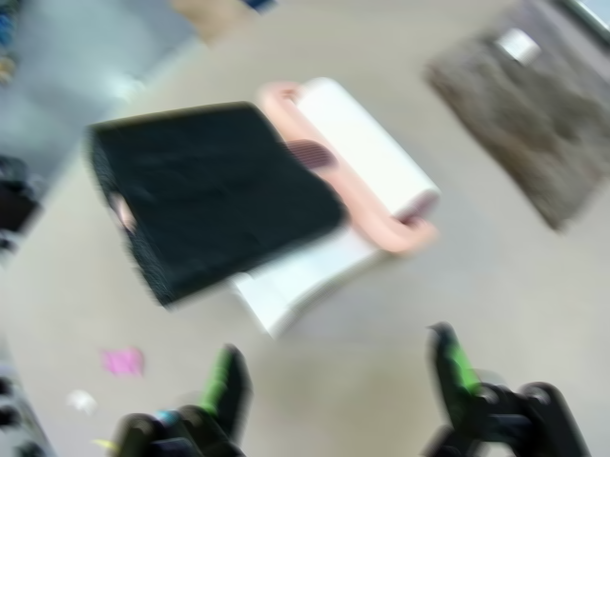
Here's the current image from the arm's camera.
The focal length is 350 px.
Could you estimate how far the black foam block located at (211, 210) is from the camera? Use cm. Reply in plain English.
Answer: About 12.0 cm.
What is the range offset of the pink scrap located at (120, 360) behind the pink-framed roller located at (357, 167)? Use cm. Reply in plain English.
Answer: 7.1 cm farther.
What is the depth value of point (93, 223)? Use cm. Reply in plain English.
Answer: Close to 29.4 cm.
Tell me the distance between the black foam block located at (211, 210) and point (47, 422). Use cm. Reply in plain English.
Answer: Looks like 37.8 cm.
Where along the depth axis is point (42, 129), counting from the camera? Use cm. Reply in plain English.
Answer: Roughly 134.9 cm.
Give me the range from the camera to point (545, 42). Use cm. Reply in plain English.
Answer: Estimated at 22.7 cm.
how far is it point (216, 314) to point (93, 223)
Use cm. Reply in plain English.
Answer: They're about 16.1 cm apart.
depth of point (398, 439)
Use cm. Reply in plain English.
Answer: About 21.3 cm from the camera.
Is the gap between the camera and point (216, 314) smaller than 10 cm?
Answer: no
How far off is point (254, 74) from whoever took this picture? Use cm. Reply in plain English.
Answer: 28.6 cm.
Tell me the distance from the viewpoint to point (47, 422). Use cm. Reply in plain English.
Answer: About 27.2 cm from the camera.
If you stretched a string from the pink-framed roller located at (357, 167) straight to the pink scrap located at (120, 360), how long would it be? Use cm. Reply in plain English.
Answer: I get 25.6 cm.
